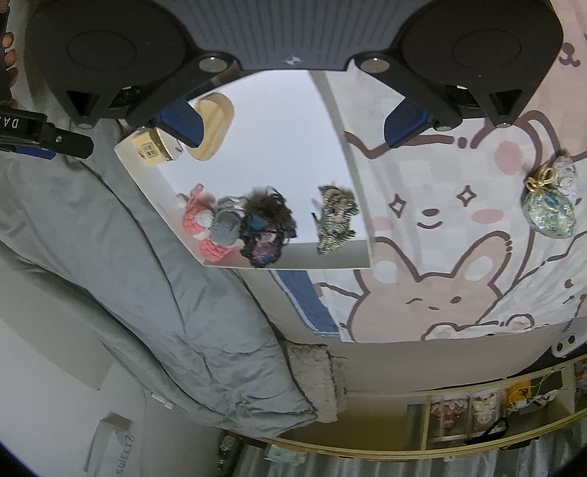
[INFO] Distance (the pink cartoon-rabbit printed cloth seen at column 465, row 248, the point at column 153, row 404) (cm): 122.5
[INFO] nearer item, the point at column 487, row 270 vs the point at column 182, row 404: point at column 487, row 270
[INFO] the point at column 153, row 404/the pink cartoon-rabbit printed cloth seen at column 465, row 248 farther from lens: point at column 153, row 404
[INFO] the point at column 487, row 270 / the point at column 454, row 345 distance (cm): 34.1
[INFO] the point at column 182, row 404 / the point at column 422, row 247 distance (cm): 86.0
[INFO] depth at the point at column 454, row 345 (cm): 56.7
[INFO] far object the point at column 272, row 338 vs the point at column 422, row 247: point at column 272, row 338
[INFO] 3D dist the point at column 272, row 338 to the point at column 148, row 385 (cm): 51.3
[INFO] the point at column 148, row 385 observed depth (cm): 69.3
